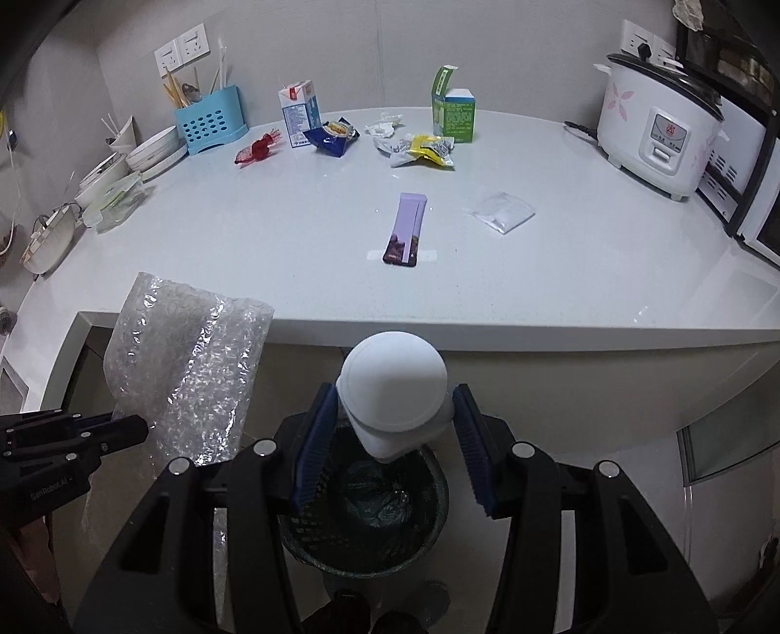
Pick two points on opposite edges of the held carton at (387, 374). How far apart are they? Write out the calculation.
True span ≈ 4.3 cm
Edge pixels: (367, 337), (424, 443)
Apparent span = √((424 − 367)² + (443 − 337)²) = 120 px
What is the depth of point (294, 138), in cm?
41.1
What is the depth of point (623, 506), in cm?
4.7
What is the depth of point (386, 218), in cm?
28.0
